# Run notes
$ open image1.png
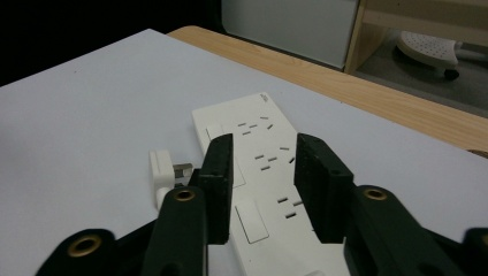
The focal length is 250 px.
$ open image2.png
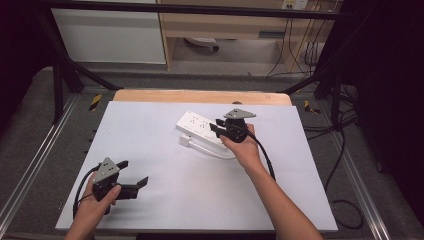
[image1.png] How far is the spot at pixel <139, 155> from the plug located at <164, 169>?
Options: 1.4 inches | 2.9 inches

2.9 inches

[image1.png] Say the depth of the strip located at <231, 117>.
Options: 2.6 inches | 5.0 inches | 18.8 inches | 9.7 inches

9.7 inches

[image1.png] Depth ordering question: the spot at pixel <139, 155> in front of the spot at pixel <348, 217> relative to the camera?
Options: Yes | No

No

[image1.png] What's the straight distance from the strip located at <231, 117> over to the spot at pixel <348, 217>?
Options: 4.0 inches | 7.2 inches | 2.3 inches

7.2 inches

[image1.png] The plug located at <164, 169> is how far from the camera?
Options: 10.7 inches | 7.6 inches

7.6 inches

